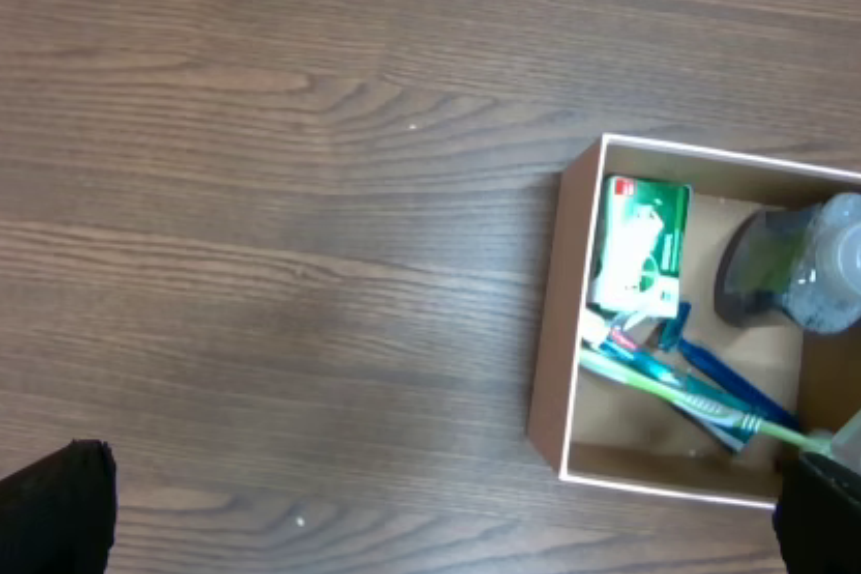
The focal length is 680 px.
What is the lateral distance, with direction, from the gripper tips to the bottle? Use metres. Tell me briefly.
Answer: Close to 0.194 m right.
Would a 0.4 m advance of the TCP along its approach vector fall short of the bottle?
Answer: Nope.
